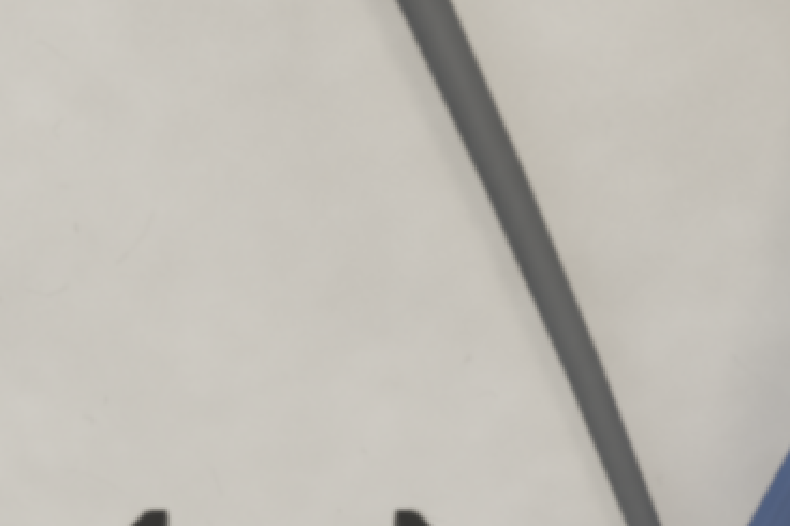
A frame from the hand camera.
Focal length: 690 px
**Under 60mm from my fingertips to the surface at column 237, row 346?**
yep

